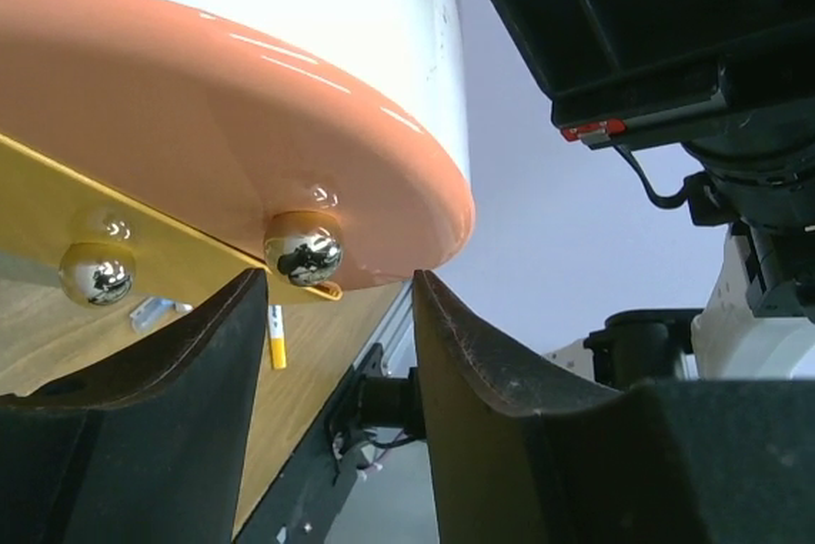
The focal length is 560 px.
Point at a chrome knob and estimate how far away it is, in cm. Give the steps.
Pixel: (96, 272)
Opposite edges: (97, 243), (97, 306)
Apparent size = 306 - 243 = 63 px
Physical size ~ 2.0 cm
Distance = focal length * physical size / apparent size = 560 * 2.0 / 63 = 17.8 cm
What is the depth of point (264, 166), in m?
0.12
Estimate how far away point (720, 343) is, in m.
0.38
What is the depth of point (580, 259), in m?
0.88
